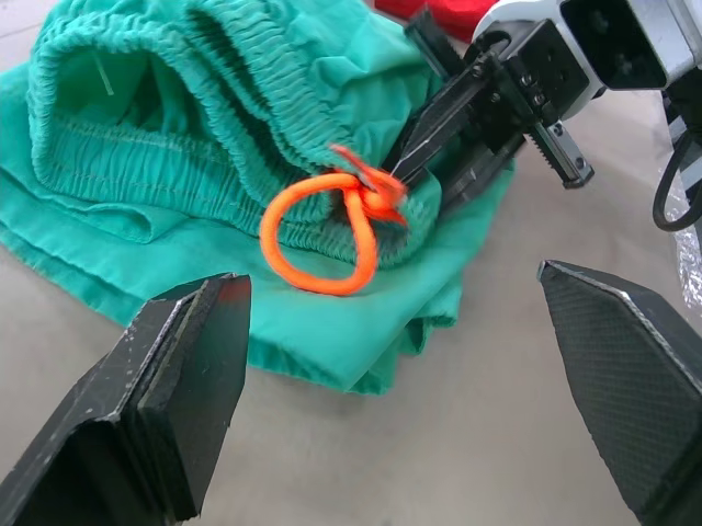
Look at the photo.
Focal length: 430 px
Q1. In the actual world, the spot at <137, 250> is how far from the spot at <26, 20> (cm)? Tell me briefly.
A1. About 15.4 centimeters, straight-line.

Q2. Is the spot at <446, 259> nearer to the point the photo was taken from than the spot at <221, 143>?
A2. Nope.

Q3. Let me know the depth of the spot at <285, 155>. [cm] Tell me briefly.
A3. About 14.8 centimeters.

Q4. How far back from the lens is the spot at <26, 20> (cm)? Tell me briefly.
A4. Approximately 20.9 centimeters.

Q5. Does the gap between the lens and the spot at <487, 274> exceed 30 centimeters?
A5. Nope.

